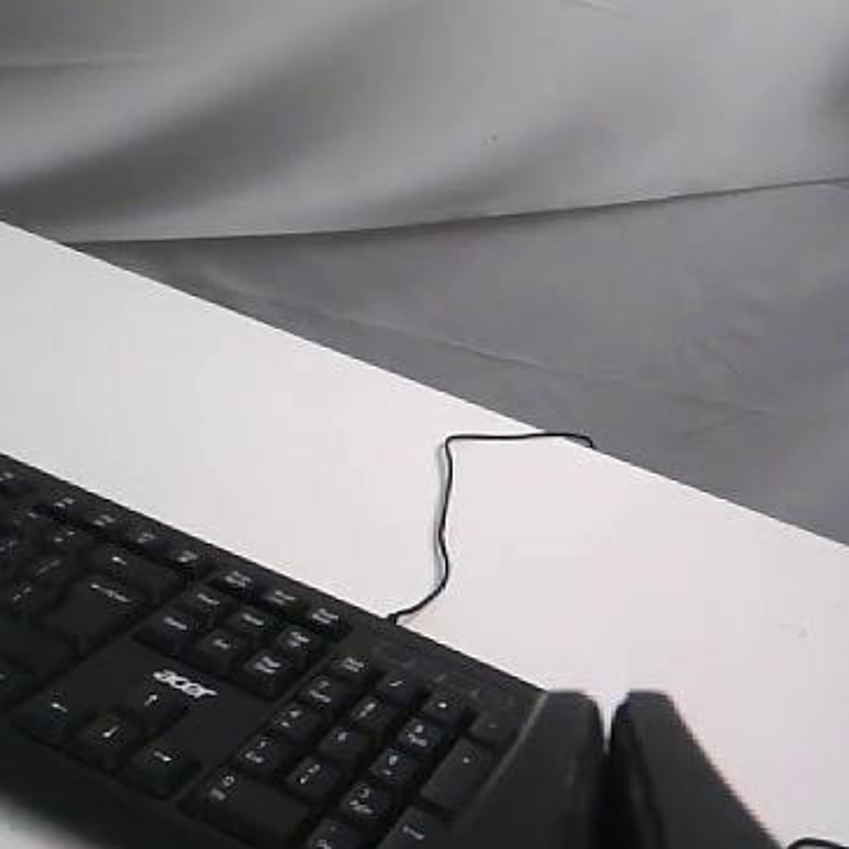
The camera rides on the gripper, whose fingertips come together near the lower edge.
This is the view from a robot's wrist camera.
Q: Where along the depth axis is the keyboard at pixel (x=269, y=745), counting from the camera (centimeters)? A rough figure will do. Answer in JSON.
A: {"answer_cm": 38}
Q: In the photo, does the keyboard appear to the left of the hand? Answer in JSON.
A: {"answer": true}
